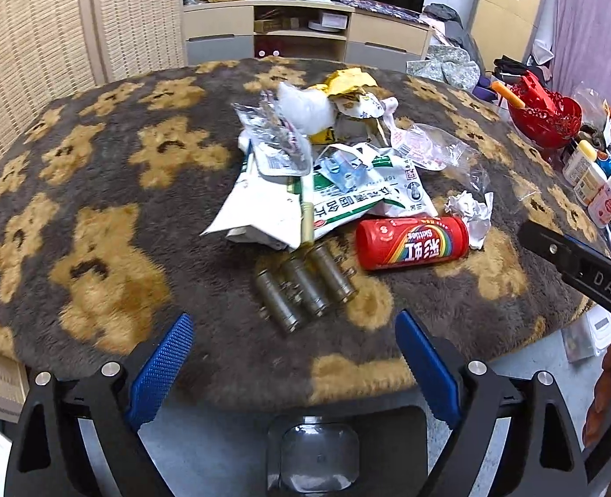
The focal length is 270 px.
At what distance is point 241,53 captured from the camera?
1161mm

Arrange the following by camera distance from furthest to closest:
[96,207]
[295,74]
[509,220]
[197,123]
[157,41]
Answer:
[157,41] > [295,74] > [197,123] > [509,220] > [96,207]

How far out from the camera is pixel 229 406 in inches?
5.38

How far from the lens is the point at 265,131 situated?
0.185m

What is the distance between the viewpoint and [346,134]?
0.765ft

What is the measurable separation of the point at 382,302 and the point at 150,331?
154mm

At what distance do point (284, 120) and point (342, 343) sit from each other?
0.511 ft

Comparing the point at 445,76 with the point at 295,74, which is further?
the point at 445,76

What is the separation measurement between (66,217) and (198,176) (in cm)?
14.4

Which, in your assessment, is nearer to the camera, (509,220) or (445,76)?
(509,220)

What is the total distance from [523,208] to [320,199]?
0.871 ft

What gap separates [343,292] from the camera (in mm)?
164

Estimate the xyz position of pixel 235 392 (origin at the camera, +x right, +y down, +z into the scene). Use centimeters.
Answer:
(-4.0, 8.4, 13.9)

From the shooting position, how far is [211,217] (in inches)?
7.94

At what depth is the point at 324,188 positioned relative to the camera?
0.694 feet

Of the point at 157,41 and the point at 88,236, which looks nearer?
the point at 88,236

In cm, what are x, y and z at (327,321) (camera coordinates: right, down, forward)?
(1.4, 4.6, 16.6)

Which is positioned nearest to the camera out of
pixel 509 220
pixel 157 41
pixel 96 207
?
pixel 96 207

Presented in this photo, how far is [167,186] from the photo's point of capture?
216mm

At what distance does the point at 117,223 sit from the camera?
0.189 meters

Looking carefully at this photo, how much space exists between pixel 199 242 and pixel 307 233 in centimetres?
7.9

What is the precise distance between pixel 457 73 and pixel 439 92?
1.130 meters

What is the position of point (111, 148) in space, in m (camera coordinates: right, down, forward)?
(-0.230, -0.117, 0.246)
